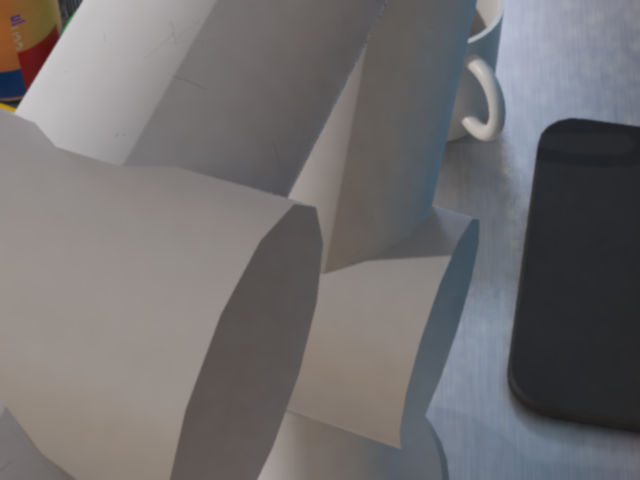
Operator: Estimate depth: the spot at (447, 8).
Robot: 516 mm
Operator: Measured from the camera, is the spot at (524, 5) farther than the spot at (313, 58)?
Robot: yes
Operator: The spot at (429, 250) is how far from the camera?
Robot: 561 mm
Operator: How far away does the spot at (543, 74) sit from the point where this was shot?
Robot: 956 mm
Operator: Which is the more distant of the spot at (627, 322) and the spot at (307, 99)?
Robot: the spot at (627, 322)
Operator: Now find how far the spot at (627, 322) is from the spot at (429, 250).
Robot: 300 mm
